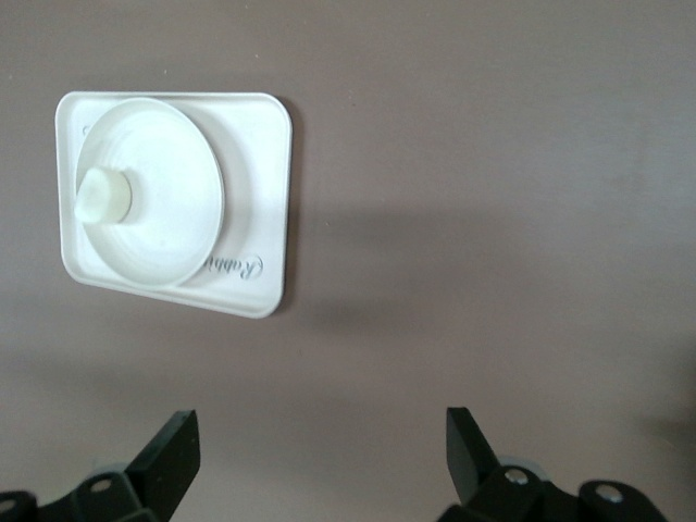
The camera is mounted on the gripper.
Operator: Gripper-frame vertical error to the plate at <146, 140>?
Robot: up 6.2 inches
Operator: Does the plate at <146, 140> appear on the left or right relative to the tool tip?
Robot: left
Operator: Along the approach vector, what's the offset from the TCP to the plate at <146, 140>?
Robot: about 12.2 inches
